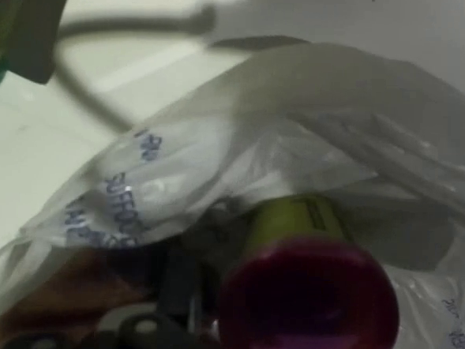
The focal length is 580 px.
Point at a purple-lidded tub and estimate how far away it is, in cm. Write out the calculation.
Pixel: (309, 305)
Endpoints: (244, 254), (393, 345)
Apparent size = sqrt((393 - 244)^2 + (345 - 254)^2) = 175 px
Real size: about 5.1 cm
Distance = focal length * real size / apparent size = 580 * 5.1 / 175 = 16.9 cm
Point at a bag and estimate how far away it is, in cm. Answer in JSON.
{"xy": [434, 115], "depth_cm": 15.1}
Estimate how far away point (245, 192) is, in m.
0.17
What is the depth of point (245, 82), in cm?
15.8
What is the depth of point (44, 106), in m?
0.20
